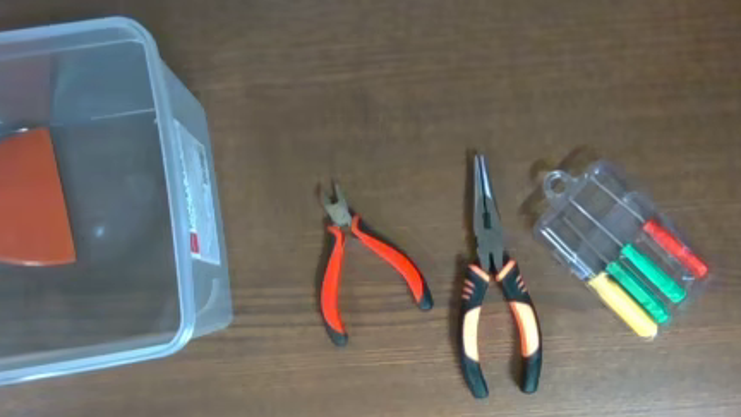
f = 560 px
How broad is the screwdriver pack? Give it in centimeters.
7.5 cm
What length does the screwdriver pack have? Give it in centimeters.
13.5 cm
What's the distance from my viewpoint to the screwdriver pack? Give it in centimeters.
39.3 cm
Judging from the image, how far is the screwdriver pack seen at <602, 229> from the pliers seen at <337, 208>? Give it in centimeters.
18.8 cm
